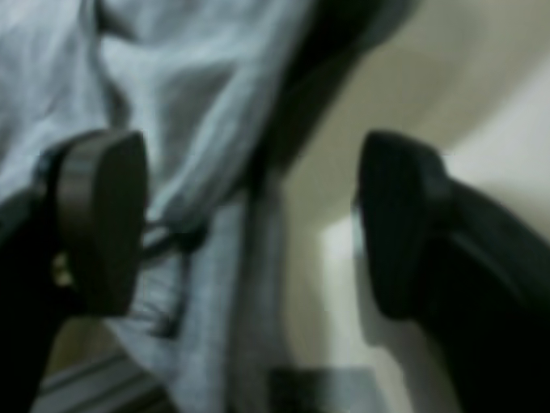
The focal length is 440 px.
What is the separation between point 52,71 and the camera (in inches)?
7.99

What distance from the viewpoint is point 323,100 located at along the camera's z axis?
161mm

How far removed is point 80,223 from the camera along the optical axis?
0.080m

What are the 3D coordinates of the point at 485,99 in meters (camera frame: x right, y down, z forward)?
(0.062, -0.032, 0.134)

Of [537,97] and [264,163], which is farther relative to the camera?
[264,163]

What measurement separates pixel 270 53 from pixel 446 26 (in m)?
0.055

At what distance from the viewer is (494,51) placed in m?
0.131

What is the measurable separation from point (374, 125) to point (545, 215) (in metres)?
0.056

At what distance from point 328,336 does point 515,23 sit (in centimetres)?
11.7

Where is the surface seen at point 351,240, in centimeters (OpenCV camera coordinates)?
(2.7, 1.2, 15.9)

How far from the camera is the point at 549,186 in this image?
0.420 feet

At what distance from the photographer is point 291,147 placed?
0.168 metres

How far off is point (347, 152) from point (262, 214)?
4.1 cm

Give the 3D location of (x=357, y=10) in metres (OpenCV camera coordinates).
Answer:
(0.028, -0.067, 0.151)

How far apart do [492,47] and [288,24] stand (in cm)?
6.1

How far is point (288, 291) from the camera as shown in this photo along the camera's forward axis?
0.566 ft

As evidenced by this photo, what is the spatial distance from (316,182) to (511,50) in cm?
7.3

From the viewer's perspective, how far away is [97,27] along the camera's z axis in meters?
0.199

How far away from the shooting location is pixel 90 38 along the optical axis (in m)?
0.198
